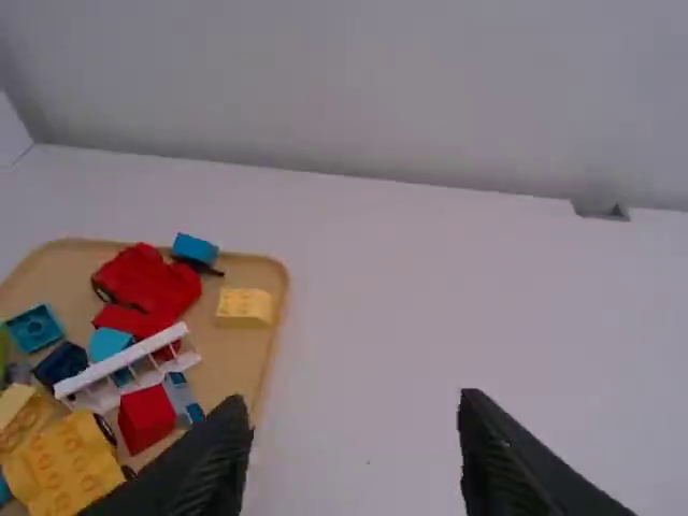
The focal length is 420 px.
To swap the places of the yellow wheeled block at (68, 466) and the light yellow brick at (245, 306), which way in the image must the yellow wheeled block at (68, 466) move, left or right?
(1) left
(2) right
2

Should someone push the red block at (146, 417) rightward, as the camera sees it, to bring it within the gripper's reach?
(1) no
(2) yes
2

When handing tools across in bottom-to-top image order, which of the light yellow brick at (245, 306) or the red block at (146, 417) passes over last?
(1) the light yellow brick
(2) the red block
1

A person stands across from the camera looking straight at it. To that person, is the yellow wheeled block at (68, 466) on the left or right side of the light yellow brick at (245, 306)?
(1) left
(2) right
2

